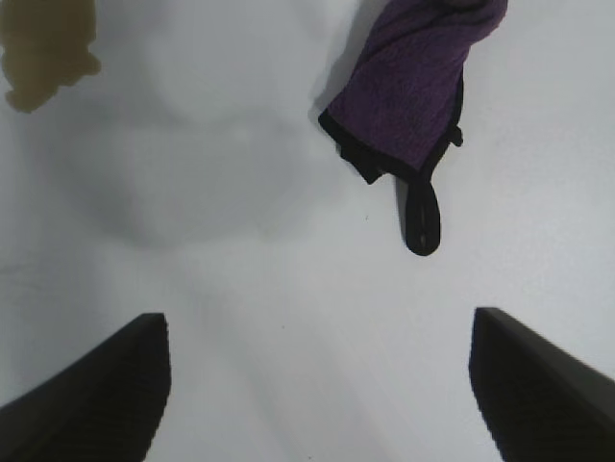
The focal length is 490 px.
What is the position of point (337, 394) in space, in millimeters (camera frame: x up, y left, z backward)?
(-97, -15, -276)

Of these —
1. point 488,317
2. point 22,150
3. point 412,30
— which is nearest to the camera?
point 488,317

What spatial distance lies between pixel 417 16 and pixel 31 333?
0.27m

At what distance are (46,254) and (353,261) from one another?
0.566 ft

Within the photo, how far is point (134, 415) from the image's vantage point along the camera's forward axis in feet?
0.33

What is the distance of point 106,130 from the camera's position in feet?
0.88

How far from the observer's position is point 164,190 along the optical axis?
270mm

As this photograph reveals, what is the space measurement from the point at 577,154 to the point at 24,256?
300 millimetres

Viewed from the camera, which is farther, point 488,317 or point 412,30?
point 412,30

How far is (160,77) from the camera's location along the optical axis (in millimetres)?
261

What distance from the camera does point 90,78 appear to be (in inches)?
10.43

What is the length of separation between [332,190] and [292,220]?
2.7 cm

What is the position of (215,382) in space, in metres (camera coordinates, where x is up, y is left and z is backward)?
(-0.092, 0.054, -0.281)

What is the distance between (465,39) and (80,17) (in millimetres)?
195

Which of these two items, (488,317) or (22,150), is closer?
(488,317)

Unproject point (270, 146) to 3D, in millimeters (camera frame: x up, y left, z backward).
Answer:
(39, 21, -260)

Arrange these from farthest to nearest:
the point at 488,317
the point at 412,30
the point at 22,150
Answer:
the point at 22,150 > the point at 412,30 > the point at 488,317

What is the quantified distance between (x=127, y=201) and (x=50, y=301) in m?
0.07

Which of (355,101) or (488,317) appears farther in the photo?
(355,101)

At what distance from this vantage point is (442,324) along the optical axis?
0.869ft

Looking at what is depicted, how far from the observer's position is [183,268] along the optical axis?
27.5 cm

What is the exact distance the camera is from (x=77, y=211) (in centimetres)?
27.6

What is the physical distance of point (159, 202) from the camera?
27.1cm
